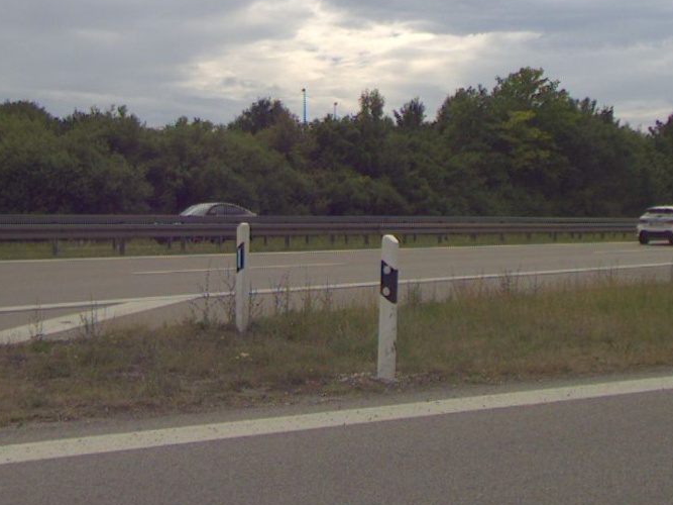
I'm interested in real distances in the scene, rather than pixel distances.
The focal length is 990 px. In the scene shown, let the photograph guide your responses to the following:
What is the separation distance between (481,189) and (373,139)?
30.6 ft

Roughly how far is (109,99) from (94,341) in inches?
2088

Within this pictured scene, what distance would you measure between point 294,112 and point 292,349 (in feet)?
188

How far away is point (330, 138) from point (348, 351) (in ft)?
192

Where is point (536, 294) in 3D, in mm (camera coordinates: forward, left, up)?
(13206, -2461, -494)

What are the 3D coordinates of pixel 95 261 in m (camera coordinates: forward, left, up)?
(18.46, 4.57, -0.17)

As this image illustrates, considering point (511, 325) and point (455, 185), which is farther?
point (455, 185)

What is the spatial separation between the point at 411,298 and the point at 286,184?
150ft

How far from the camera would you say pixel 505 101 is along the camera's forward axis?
80746 millimetres

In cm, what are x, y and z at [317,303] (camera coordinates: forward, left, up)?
(1113, 23, -54)

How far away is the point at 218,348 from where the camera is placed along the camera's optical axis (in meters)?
8.45

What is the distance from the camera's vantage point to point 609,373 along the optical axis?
27.1ft

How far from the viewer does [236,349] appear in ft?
27.7

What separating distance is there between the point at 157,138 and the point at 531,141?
3593cm

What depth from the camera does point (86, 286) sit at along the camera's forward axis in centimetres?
1320

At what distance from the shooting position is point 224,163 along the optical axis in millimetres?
52495

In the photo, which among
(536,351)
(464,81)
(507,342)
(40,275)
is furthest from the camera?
(464,81)

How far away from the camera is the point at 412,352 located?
855 centimetres

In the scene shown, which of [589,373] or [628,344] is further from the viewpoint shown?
[628,344]

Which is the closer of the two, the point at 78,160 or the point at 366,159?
the point at 78,160

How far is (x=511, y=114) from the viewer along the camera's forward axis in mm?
78242

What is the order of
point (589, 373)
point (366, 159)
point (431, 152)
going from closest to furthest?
point (589, 373) < point (366, 159) < point (431, 152)

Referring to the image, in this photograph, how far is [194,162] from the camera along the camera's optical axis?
52510mm
